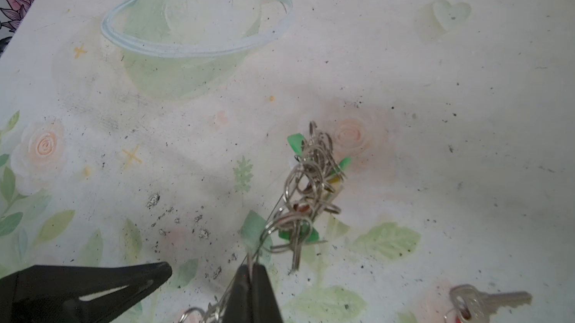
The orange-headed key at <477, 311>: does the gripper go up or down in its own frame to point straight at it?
down
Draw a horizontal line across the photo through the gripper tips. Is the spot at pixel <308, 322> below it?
yes
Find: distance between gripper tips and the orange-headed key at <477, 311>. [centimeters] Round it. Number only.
22
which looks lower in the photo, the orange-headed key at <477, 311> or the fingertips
the orange-headed key at <477, 311>
